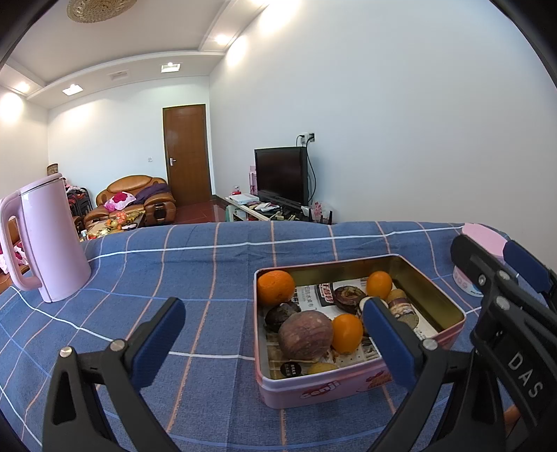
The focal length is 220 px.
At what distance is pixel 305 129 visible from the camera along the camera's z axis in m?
1.606

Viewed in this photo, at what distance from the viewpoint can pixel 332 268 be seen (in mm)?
262

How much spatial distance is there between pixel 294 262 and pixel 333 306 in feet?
0.288

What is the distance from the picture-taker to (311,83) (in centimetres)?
140.9

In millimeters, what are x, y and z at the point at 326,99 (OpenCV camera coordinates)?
(349, -919, 1337)

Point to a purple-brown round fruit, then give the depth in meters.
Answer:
(305,335), 0.156 meters

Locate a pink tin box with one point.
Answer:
[451, 307]

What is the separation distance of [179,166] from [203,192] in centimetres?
75.4

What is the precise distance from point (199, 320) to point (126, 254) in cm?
21.2

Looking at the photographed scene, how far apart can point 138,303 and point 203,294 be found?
3.96 inches

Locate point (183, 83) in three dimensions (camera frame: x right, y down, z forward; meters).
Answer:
(-1.904, -2.969, 3.373)

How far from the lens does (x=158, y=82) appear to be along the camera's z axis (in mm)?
3080

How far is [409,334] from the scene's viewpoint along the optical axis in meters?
0.066

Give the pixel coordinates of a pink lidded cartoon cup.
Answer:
(479, 240)

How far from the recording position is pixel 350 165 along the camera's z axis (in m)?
1.310

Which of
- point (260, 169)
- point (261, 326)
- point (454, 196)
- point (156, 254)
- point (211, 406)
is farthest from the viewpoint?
point (260, 169)

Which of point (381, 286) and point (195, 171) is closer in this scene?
point (381, 286)

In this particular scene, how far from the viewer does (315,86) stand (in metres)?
1.380

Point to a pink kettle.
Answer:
(47, 240)

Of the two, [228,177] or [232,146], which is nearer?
[232,146]

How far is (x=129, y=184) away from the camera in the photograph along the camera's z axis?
9.987 feet
